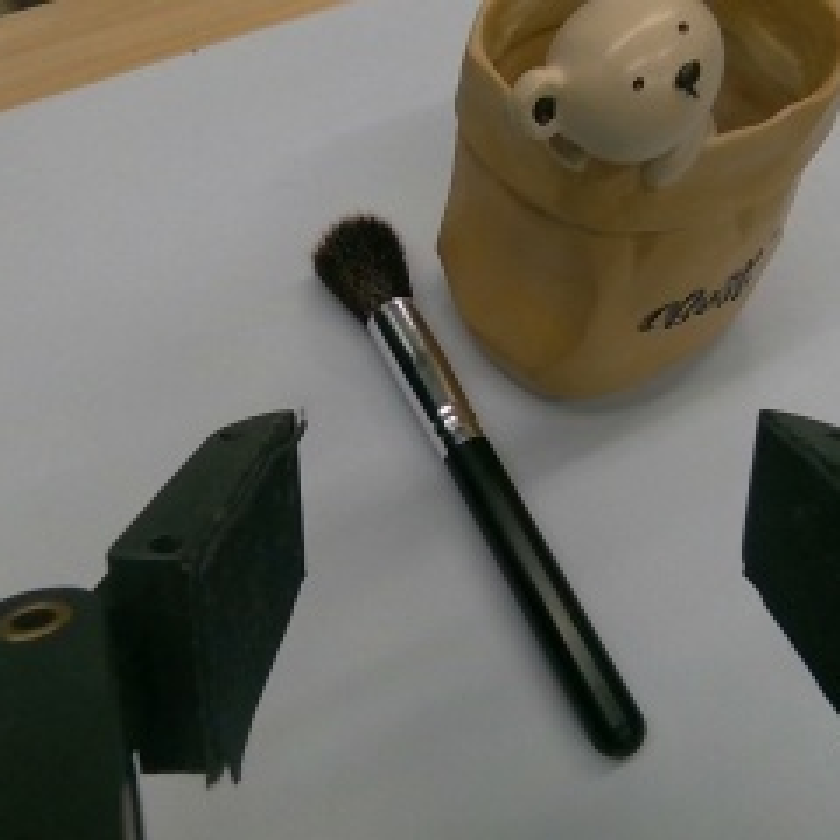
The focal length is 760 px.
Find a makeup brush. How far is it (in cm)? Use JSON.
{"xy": [358, 253], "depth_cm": 20.1}
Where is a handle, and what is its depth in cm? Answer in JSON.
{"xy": [586, 666], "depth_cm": 15.4}
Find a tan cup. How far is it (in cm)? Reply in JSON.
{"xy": [603, 267], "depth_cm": 15.2}
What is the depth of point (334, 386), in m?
0.200
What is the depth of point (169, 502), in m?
0.078
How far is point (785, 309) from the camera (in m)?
0.209
